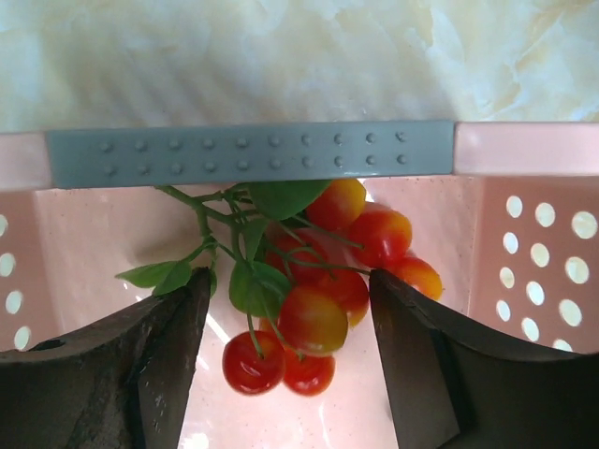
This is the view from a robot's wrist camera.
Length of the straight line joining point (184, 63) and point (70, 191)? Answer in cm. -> Somewhere around 6.9 cm.
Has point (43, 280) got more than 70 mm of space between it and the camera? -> Yes
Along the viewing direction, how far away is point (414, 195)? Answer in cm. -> I'd say 16.1 cm.
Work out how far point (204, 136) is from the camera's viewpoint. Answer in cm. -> The camera is 7.1 cm from point (204, 136).
